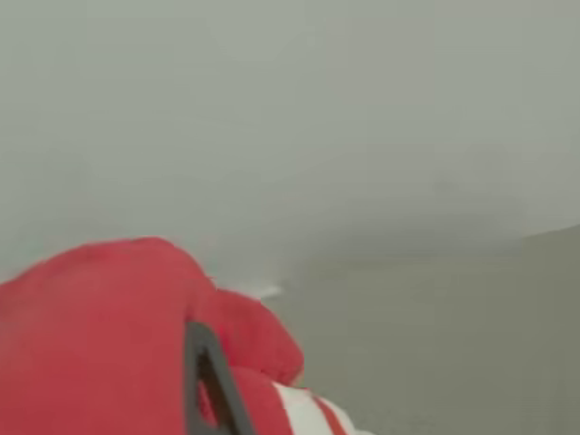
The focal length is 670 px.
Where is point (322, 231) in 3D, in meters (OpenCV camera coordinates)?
(0.033, 0.016, 0.749)

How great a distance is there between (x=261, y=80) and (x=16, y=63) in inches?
8.48

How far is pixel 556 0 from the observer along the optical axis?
0.78 m

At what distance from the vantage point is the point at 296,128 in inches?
25.77

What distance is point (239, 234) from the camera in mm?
680

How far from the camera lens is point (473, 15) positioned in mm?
716

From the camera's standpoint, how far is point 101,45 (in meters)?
0.50

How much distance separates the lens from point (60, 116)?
50.3 centimetres

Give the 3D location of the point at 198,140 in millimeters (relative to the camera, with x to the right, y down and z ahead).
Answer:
(-81, -67, 593)

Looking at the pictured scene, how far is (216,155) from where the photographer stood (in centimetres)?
61.2

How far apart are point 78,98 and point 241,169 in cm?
18.1

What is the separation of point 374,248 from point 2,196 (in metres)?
0.45

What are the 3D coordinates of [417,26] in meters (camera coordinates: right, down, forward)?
(0.115, -0.177, 0.678)

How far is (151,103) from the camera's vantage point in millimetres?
546

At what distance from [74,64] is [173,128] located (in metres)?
0.11

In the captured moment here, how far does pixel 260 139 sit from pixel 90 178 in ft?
0.55

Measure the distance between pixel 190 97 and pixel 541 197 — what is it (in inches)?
23.27

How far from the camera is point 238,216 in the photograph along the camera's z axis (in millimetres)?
667
